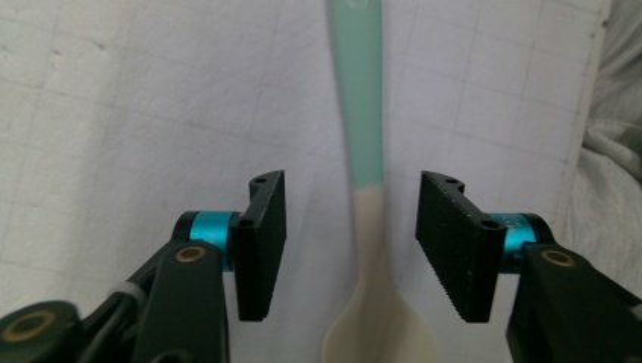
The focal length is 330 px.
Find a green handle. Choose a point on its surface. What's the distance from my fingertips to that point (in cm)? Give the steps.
Where the fingertips would meet: at (349, 203), depth ≈ 11.4 cm
Green handle: at (353, 56), depth ≈ 11.8 cm
Ahead = object depth − fingertip depth = 11.8 − 11.4 = 0.4 cm
Right of the fingertips ≈ 0.2 cm
Down from the fingertips ≈ -5.2 cm
Straight-line distance = √(ahead² + right² + down²) = √(0.4² + 0.2² + (-5.2)²) = 5.2 cm
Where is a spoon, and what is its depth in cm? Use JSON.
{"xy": [377, 333], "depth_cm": 12.1}
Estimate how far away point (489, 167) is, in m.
0.124
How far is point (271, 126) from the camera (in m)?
0.117
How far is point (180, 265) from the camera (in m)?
0.062
